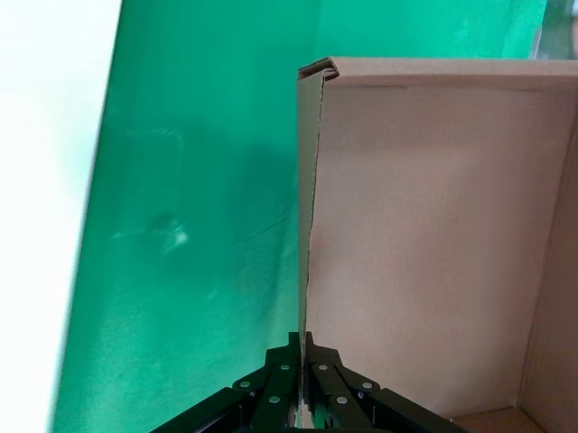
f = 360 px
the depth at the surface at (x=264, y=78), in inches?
Somewhere near 8.3 in.
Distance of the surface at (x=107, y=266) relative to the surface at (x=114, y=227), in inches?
0.8 in or so.
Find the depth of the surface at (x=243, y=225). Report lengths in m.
The camera is 0.213 m from the surface at (x=243, y=225).
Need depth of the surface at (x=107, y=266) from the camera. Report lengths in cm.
I'd say 17.4 cm.
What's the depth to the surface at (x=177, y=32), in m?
It's about 0.179 m away.
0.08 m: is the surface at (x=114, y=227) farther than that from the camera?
Yes.
